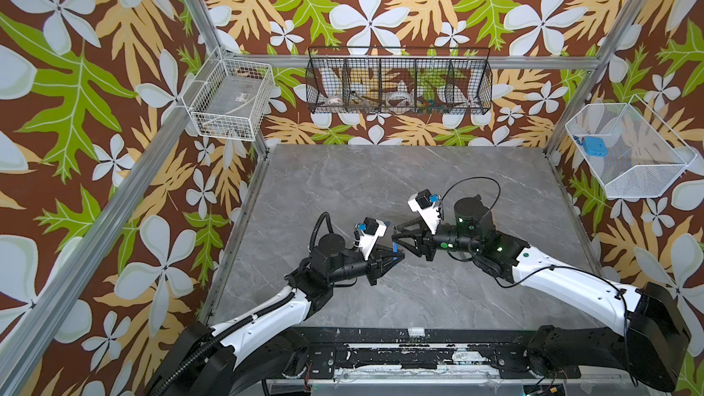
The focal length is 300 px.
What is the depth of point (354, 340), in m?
0.811
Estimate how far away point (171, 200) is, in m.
0.744
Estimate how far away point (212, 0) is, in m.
0.830
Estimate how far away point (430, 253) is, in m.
0.643
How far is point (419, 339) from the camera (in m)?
0.811
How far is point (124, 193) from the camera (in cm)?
58.8
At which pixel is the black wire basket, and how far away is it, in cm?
(360, 81), 101.7 cm
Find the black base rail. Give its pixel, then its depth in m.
(333, 353), 0.766 m
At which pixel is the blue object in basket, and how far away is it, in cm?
(593, 145), 87.5 cm
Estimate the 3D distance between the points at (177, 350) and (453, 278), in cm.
68.5
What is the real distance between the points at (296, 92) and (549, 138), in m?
1.007
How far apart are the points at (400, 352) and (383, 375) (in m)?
0.067
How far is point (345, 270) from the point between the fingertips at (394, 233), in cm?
14.1
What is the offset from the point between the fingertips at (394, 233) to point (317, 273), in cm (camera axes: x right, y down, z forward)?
-16.8, 7.5, -7.0
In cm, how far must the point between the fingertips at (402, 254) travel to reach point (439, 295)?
21.4
